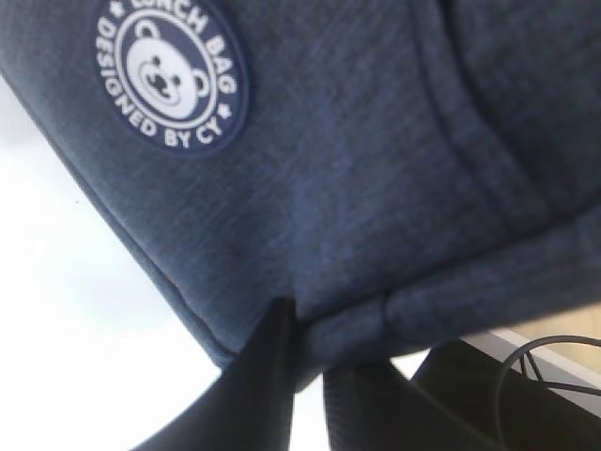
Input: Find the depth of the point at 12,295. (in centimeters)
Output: 12.8 centimeters
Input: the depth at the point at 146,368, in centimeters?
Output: 13.4 centimeters
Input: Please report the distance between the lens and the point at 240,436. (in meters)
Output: 0.063 meters
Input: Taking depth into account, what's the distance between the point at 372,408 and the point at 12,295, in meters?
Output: 0.107 meters
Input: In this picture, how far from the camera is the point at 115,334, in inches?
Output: 5.2 inches
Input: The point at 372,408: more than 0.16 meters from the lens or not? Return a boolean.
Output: false
